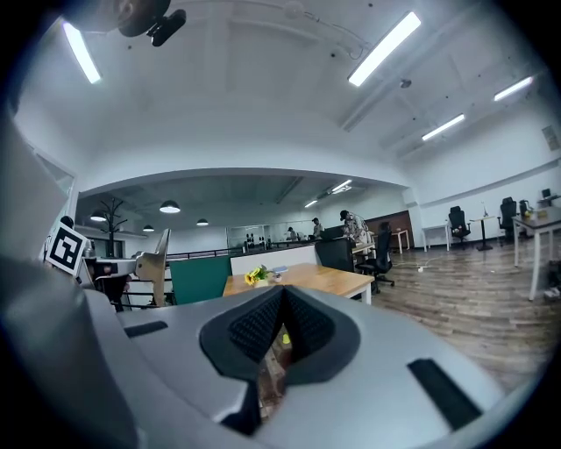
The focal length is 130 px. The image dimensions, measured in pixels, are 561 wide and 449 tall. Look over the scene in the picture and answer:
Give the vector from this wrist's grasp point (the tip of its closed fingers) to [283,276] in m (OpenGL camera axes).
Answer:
(0.005, -0.469, -1.088)

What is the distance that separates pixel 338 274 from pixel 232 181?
4666mm

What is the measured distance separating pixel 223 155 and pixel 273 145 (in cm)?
79.7

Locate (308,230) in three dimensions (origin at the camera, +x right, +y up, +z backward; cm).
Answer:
(117.2, -42.7, -631.1)

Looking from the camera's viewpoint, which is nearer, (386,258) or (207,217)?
(386,258)

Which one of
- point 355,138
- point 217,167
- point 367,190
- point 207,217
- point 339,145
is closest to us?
point 217,167

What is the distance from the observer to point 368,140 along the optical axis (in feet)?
9.498

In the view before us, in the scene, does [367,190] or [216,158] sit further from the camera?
[367,190]

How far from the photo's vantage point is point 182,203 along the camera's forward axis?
5166 millimetres

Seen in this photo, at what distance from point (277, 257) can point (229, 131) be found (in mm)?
2008

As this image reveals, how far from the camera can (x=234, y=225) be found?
19.093 ft

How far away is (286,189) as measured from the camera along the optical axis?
5.707 metres

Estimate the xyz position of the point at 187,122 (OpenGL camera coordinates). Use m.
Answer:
(-1.577, 1.617, -1.572)

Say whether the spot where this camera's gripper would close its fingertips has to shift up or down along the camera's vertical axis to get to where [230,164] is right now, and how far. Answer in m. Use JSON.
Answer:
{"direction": "up", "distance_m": 0.842}

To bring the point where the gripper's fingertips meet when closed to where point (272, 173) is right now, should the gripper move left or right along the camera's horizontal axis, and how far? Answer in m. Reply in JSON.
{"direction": "left", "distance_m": 0.175}

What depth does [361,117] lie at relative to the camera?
7.096ft

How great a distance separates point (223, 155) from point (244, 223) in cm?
450.1

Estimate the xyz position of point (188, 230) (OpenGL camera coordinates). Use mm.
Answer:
(-4299, -398, -5192)

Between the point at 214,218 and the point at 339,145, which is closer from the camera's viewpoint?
the point at 339,145

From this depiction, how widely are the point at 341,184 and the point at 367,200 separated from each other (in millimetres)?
1357

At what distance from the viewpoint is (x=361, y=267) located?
1.526 m

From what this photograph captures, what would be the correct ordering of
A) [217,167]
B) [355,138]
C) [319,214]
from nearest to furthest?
[217,167] < [355,138] < [319,214]

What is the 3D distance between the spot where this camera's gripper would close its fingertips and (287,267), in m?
1.498

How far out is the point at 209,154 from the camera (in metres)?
1.612

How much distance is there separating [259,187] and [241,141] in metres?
3.580

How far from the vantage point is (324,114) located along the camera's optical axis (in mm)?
2363

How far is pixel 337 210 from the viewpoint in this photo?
620.3 cm
